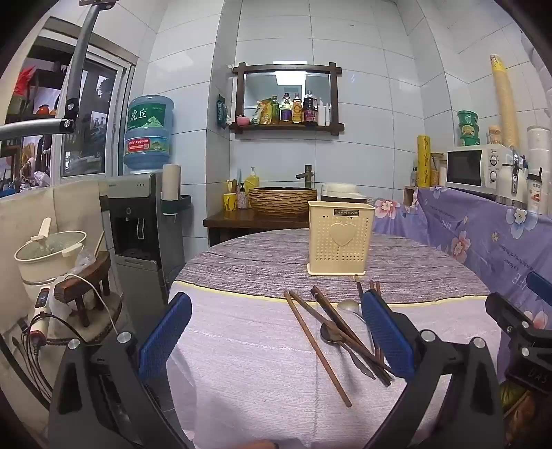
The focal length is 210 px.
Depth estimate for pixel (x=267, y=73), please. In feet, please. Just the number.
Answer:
4.0
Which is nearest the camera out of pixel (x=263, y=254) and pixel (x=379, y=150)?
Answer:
pixel (x=263, y=254)
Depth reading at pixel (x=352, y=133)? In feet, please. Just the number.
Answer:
4.2
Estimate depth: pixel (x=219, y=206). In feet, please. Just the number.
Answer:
4.2
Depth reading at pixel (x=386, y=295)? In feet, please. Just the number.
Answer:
1.2
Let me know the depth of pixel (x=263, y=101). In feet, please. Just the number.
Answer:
4.0
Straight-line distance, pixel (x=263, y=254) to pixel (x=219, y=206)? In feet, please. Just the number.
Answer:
2.6
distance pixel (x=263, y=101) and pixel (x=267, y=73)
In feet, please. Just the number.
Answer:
0.9
